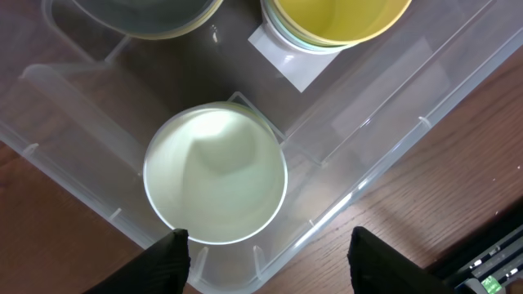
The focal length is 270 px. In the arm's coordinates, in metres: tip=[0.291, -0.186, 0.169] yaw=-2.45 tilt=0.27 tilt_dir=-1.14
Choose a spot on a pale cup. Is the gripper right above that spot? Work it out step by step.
Pale cup: pixel (214, 173)
Where the gripper would land: (254, 185)
Offset right in the picture ≈ -0.024 m
Offset up in the picture ≈ 0.004 m
Picture right, in the arm's axes = (cos(yaw), sin(yaw)) = (cos(-2.45), sin(-2.45)) = (-0.770, -0.638)
Picture up, in the arm's axes = (-sin(yaw), cos(yaw)) = (0.638, -0.770)
Move = offset right · picture right + offset up · picture up = -0.024 · (-0.770, -0.638) + 0.004 · (0.638, -0.770) = (0.021, 0.012) m
Goal = tip + move = (0.291, -0.186) + (0.021, 0.012) = (0.312, -0.174) m
Distance to move = √(0.021² + 0.012²) = 0.024 m
Lined up (within 0.02 m)? 0.024 ≥ 0.02, so no
